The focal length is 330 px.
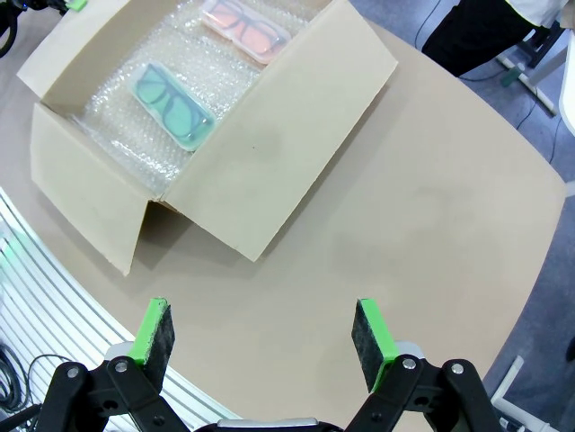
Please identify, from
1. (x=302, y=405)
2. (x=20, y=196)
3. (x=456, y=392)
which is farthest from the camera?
(x=20, y=196)

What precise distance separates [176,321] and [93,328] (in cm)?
13.5

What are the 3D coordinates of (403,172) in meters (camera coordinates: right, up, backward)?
(0.157, 0.068, -0.420)

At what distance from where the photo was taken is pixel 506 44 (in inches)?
29.98

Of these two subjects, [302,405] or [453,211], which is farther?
[453,211]

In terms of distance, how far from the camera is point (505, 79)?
1419 millimetres

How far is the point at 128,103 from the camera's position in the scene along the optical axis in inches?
16.60

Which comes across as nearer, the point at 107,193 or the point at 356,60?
the point at 107,193

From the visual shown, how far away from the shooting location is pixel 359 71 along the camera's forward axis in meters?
0.390

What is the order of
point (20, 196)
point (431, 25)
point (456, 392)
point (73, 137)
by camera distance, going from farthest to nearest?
point (431, 25) → point (20, 196) → point (73, 137) → point (456, 392)

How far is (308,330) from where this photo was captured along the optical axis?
0.390 meters

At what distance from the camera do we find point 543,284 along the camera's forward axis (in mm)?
1234

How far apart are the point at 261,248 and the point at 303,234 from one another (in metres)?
0.058

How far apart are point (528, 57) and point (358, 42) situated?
78.85 inches

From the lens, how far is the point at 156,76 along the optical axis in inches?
16.14

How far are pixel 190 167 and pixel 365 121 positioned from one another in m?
0.249

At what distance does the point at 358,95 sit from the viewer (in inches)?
15.59

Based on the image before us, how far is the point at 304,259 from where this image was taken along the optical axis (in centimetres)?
40.2

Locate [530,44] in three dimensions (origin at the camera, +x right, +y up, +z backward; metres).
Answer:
(1.539, 1.126, -1.425)

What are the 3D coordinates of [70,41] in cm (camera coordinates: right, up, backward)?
(-31.5, 26.1, -34.5)

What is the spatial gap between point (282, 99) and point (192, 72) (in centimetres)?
17.6

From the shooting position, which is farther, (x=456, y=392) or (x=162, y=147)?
(x=162, y=147)

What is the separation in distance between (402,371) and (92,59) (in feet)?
1.665
